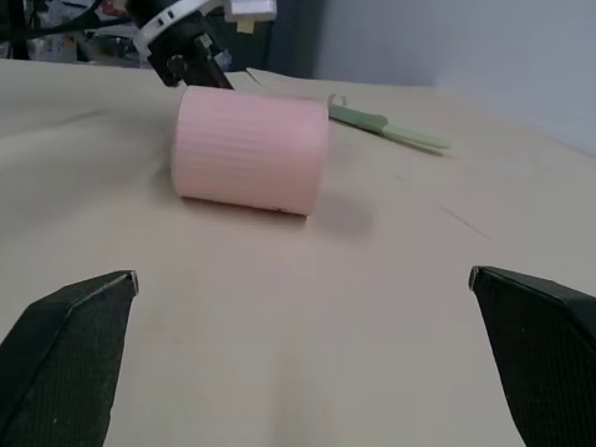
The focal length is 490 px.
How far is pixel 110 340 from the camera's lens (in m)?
0.085

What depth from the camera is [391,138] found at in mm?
539

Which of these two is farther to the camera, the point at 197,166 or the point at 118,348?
the point at 197,166

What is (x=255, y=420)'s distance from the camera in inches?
6.97

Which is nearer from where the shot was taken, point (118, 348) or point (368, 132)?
point (118, 348)

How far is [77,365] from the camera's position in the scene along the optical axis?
2.79 inches

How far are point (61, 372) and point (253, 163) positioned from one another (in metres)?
0.238

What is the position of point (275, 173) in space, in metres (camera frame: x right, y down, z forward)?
(-0.014, -0.030, 0.298)

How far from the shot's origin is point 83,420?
0.072 meters

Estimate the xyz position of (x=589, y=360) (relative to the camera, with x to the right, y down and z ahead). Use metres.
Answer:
(0.040, 0.019, 0.067)

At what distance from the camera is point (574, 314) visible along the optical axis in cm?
7.1

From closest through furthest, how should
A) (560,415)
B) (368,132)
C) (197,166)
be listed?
(560,415), (197,166), (368,132)

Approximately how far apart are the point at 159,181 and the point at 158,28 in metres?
0.109

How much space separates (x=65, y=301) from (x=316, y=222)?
0.851ft

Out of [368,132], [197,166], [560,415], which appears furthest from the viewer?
[368,132]

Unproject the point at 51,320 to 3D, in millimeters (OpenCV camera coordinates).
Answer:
(-35, 14, 68)

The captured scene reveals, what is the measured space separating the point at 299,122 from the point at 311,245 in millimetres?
75

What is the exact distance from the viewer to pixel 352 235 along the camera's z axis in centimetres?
31.9

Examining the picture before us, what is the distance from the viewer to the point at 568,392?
71 mm

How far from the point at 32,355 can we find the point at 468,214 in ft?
1.184

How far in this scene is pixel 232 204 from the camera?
0.326m

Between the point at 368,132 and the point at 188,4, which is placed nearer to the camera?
the point at 188,4

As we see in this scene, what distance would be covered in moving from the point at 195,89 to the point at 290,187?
0.086 meters
